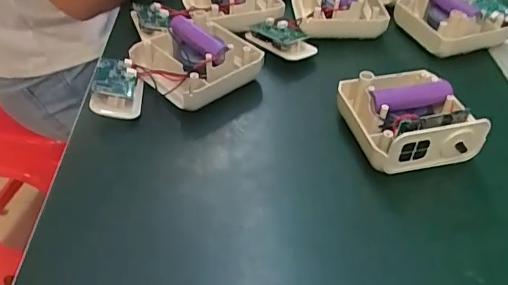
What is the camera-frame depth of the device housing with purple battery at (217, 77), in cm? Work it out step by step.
Edges: (128, 55), (264, 55)
Actual size across the view ≈ 12.4 cm
Size in the image = 264 - 128 = 136 px
Focal length ≈ 470 px
Depth = focal length × actual size / size in the image = 470 × 12.4 / 136 = 42.9 cm
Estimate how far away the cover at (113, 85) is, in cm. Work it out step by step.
Edges: (116, 58), (116, 118)
Actual size across the view ≈ 5.1 cm
Size in the image = 118 - 58 = 60 px
Depth = focal length × actual size / size in the image = 470 × 5.1 / 60 = 40.0 cm
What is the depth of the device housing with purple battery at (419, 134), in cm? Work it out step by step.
Edges: (344, 121), (490, 121)
Actual size across the view ≈ 11.8 cm
Size in the image = 490 - 344 = 146 px
Depth = focal length × actual size / size in the image = 470 × 11.8 / 146 = 38.0 cm
